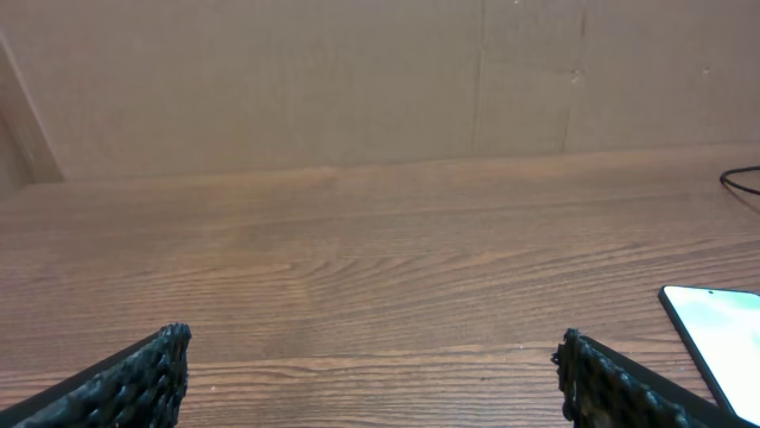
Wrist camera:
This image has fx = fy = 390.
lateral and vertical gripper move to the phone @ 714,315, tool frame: Right 26 centimeters, then down 13 centimeters.
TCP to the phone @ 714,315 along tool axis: 17 centimeters.
